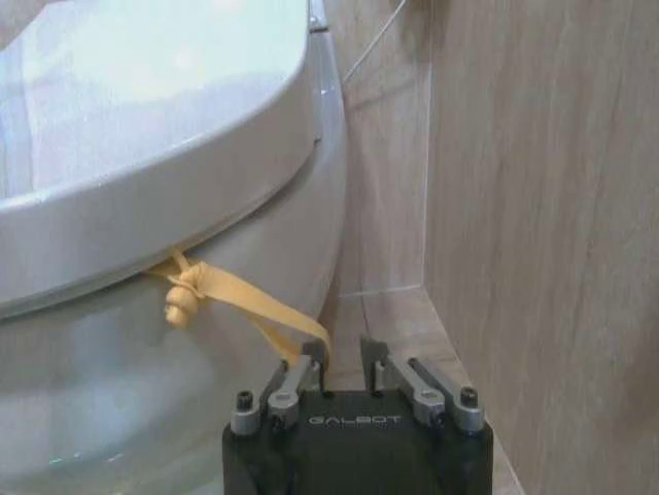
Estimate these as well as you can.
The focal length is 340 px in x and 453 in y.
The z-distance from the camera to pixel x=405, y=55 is 29 in.
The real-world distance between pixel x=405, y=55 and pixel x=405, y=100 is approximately 3 in.
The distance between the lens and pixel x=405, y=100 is 30 in.
